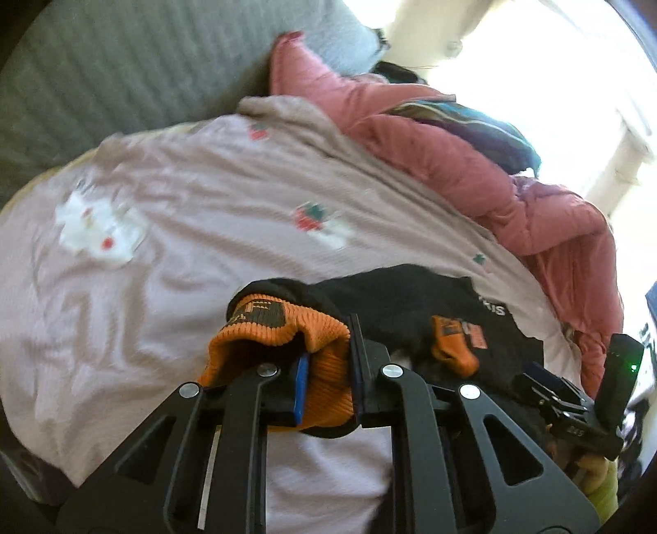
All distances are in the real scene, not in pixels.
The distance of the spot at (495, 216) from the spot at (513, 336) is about 352 mm.
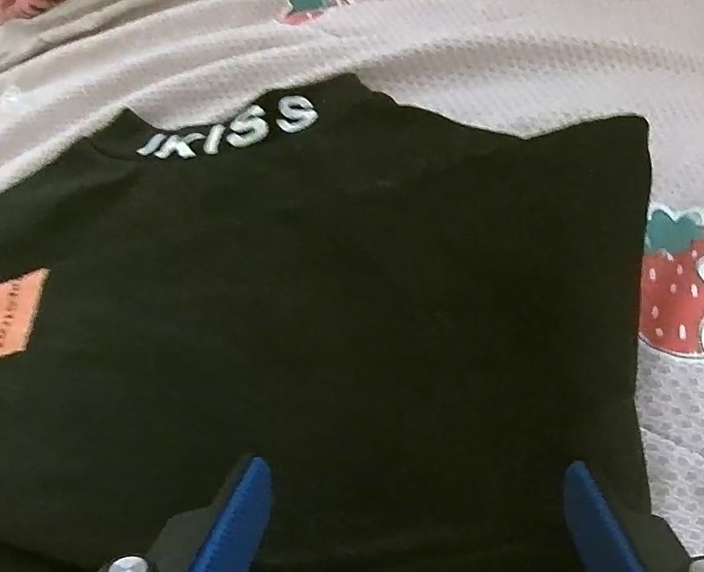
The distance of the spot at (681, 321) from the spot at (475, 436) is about 81 mm.
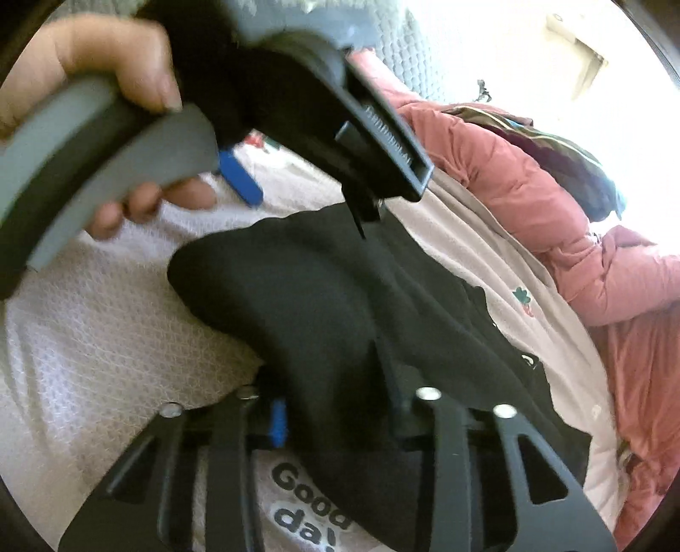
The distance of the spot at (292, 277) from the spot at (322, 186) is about 173 mm.
